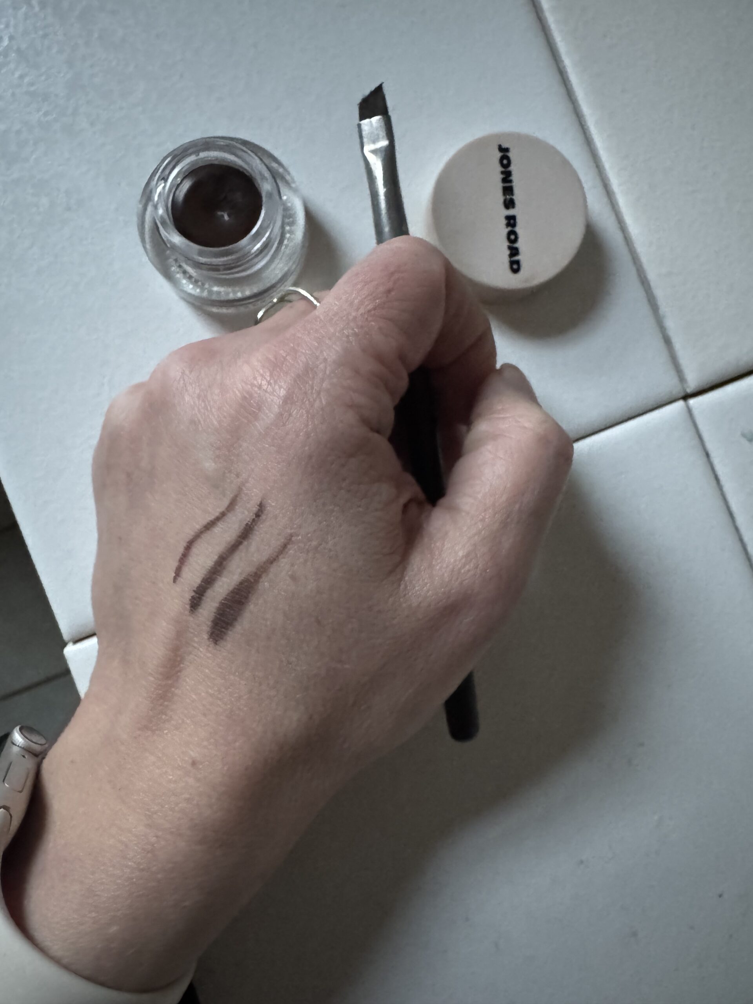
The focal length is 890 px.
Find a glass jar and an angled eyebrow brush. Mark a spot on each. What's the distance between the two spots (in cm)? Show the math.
Glass jar: pixel (224, 215), depth ≈ 20.3 cm
Angled eyebrow brush: pixel (419, 381), depth ≈ 18.9 cm
Offset in the image plane ≈ 5.9 cm
Depth offset = 20.3 - 18.9 = 1.4 cm
Distance = √(offset in the image plane² + depth offset²) = √(5.9² + 1.4²) = 6.1 cm
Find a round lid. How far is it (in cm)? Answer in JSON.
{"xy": [508, 213], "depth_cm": 20.5}
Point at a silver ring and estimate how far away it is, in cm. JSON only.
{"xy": [286, 299], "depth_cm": 20.6}
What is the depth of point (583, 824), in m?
0.204
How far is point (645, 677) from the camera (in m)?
0.208
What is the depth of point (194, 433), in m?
0.176
